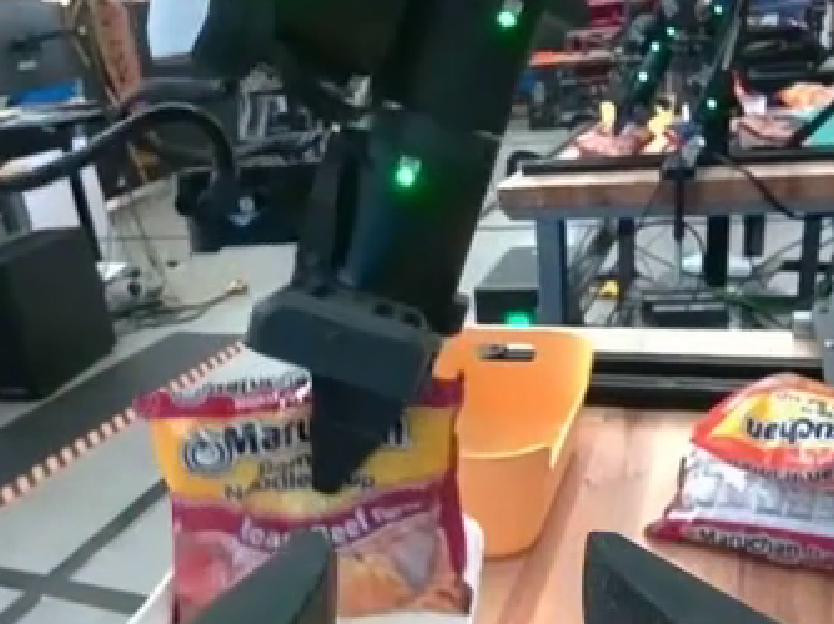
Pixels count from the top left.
sideways offset the orange-red crinkly plastic noodle packet at <817, 435> vs gripper
Answer:
212 millimeters to the right
From the tips of the fingers, how far forward along the approach axis is the orange-red crinkly plastic noodle packet at <817, 435>?
Answer:
306 millimeters
